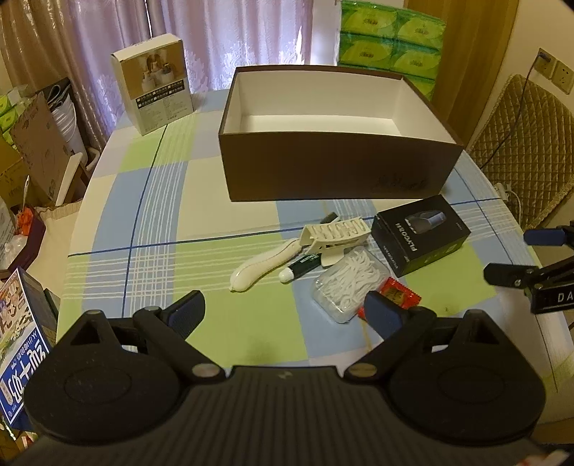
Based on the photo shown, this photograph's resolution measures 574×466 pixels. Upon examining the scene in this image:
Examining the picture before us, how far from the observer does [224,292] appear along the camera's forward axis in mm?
306

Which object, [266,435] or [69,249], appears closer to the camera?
[266,435]

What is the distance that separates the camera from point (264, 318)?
0.289 m

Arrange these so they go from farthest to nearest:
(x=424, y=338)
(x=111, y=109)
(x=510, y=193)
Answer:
(x=111, y=109) > (x=510, y=193) > (x=424, y=338)

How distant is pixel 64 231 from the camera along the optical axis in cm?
66.9

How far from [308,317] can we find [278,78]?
0.423m

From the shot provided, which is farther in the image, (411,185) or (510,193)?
(510,193)

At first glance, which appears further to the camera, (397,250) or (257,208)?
(257,208)

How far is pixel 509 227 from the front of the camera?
0.370 m

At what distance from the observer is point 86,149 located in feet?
4.137

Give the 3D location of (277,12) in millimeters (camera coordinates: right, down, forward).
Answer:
(-38, -1095, 1024)

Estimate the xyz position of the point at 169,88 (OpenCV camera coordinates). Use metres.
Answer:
(-0.236, -0.289, 0.456)

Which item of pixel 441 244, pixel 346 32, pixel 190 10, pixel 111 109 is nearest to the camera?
pixel 441 244

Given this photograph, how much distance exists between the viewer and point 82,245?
332 mm

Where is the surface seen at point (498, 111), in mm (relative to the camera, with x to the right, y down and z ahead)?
(756, -417, 649)

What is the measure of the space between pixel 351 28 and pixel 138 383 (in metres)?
0.665

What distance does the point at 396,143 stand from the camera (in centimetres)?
30.7

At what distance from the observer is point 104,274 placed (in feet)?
1.013

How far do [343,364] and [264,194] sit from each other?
0.247 m

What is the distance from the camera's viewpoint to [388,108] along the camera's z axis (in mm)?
509

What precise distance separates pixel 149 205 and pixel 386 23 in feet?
2.029

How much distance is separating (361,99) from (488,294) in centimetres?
43.8

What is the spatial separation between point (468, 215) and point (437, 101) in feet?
1.893
